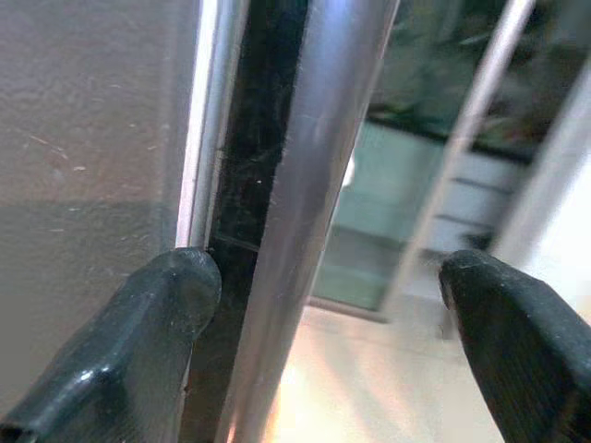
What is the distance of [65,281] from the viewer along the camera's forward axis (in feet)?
0.375

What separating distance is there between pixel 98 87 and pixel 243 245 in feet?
0.174

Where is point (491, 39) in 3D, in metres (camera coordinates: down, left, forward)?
(-0.541, -0.567, 1.105)

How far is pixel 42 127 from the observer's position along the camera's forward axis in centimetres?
9.5

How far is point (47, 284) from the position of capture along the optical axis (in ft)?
0.379

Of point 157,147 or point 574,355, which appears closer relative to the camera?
point 574,355

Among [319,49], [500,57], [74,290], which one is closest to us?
[319,49]

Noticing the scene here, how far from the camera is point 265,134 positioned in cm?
9.0

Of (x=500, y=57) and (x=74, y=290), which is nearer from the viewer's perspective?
(x=74, y=290)

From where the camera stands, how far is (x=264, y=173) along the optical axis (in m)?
0.094

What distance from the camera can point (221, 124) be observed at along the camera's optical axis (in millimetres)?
92

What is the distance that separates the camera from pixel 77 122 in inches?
3.74

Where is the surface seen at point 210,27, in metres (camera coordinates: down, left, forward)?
(-0.045, 0.021, 0.086)

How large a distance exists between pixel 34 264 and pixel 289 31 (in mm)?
100

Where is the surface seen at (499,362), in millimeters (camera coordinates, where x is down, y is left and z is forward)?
(28, -39, 74)

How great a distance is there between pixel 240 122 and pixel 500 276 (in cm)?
6.8

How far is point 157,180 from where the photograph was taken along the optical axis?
0.103 metres

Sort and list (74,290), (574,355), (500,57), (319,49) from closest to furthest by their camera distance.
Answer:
1. (574,355)
2. (319,49)
3. (74,290)
4. (500,57)

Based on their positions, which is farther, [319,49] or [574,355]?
[319,49]

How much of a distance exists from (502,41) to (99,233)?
51.10 inches

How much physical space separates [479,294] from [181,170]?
8.0 centimetres

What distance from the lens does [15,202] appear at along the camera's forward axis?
0.345ft

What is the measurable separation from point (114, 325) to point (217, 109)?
5.4 centimetres
